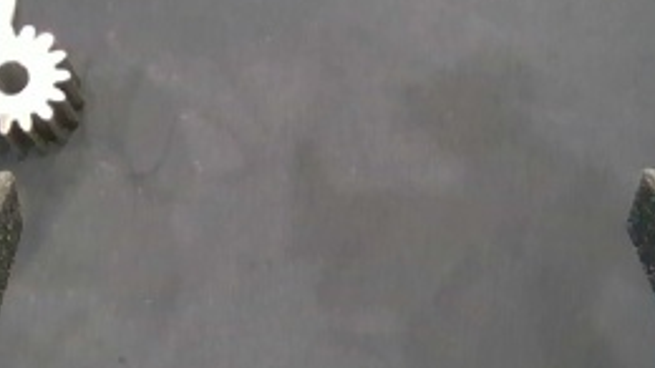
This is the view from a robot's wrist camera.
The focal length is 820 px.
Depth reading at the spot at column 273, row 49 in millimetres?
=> I'd say 393 mm.
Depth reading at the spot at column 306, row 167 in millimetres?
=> I'd say 378 mm.
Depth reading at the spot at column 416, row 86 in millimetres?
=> I'd say 393 mm.
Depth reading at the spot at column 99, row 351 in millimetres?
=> I'd say 348 mm.
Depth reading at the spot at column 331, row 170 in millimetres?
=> I'd say 379 mm.
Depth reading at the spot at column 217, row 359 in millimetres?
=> I'd say 351 mm.
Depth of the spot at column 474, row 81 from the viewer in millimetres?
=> I'd say 395 mm.
